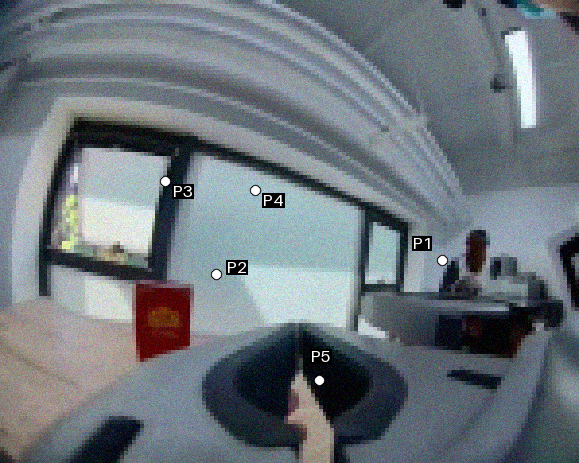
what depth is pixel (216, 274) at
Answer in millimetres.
1058

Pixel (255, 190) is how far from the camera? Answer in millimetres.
1203

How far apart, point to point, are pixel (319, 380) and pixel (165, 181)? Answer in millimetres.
1160

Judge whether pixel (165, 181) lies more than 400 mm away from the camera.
yes

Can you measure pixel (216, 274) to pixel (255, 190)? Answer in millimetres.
661

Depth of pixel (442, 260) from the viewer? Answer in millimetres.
2113

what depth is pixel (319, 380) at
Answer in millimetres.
74

